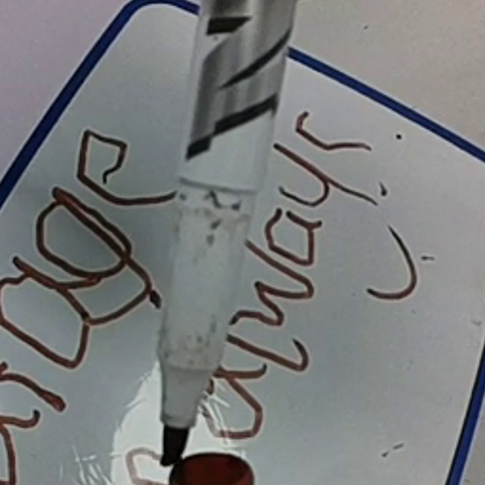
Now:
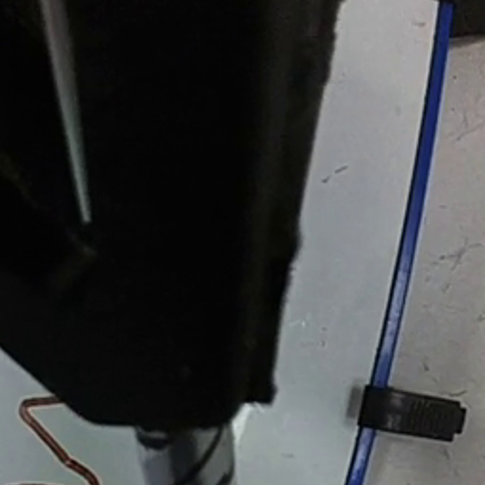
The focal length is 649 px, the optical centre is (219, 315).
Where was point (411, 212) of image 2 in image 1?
out of view
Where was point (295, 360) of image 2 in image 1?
out of view
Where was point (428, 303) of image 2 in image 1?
out of view
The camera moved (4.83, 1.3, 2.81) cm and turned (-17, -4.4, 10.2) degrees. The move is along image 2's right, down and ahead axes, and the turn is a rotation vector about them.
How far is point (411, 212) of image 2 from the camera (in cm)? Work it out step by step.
Same point in image 1: out of view, so can't triangulate
Depth ≈ 21.0 cm
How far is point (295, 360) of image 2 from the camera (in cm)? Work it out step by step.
Same point in image 1: out of view, so can't triangulate
Depth ≈ 20.6 cm
